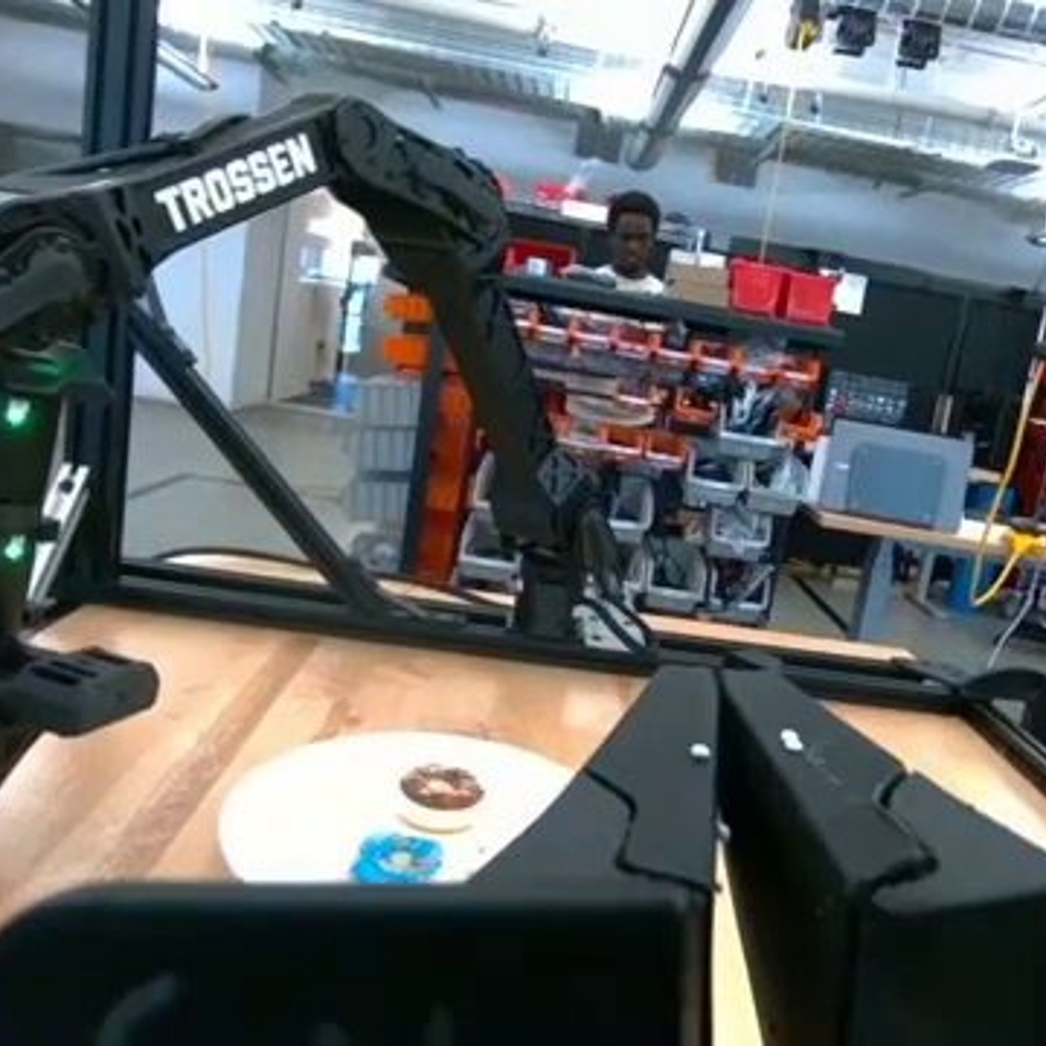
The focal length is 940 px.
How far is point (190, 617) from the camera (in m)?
0.74
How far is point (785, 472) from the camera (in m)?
2.36
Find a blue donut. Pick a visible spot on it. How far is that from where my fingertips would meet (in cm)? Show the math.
Where the fingertips would meet: pixel (714, 688), depth ≈ 10.9 cm
Blue donut: pixel (399, 858), depth ≈ 42.4 cm
Forward = object depth - fingertip depth = 42.4 - 10.9 = 31.5 cm
Right of the fingertips ≈ -11.2 cm
Down from the fingertips ≈ 13.1 cm
Total distance = √(forward² + right² + down²) = √(31.5² + (-11.2)² + 13.1²) = 35.9 cm
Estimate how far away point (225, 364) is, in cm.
446.5
